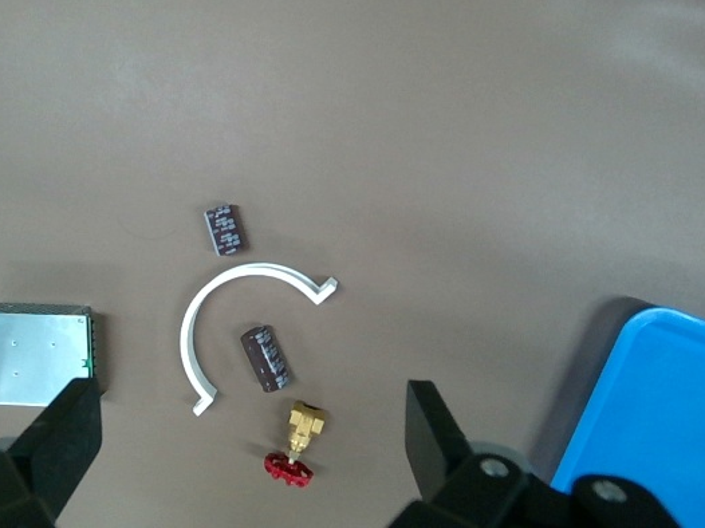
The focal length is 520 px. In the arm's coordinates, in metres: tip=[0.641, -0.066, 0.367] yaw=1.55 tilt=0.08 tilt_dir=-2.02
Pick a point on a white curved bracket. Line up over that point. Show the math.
White curved bracket: at (286, 274)
Going straight down, the gripper lands at: (302, 252)
Offset right in the picture ≈ -0.015 m
Offset up in the picture ≈ -0.018 m
Picture right, in the arm's axes = (cos(yaw), sin(yaw)) = (cos(1.55), sin(1.55)) = (0.021, 1.000)
Picture up, in the arm's axes = (-sin(yaw), cos(yaw)) = (-1.000, 0.021)
Move = offset right * picture right + offset up * picture up = -0.015 * (0.021, 1.000) + (-0.018) * (-1.000, 0.021) = (0.018, -0.015) m
Target = tip + move = (0.641, -0.066) + (0.018, -0.015) = (0.659, -0.081) m
Length of the move = sqrt(0.018^2 + (-0.015)^2) = 0.023 m
Lined up before the move (within 0.02 m)? 0.023 >= 0.02, so no
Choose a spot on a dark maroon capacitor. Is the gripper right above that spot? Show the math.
Dark maroon capacitor: at (259, 341)
Going straight down, the gripper lands at: (302, 252)
Offset right in the picture ≈ -0.043 m
Offset up in the picture ≈ -0.086 m
Picture right, in the arm's axes = (cos(yaw), sin(yaw)) = (cos(1.55), sin(1.55)) = (0.021, 1.000)
Picture up, in the arm's axes = (-sin(yaw), cos(yaw)) = (-1.000, 0.021)
Move = offset right * picture right + offset up * picture up = -0.043 * (0.021, 1.000) + (-0.086) * (-1.000, 0.021) = (0.085, -0.045) m
Target = tip + move = (0.641, -0.066) + (0.085, -0.045) = (0.726, -0.111) m
Length of the move = sqrt(0.085^2 + (-0.045)^2) = 0.096 m
Lined up (within 0.02 m)? 0.096 >= 0.02, so no
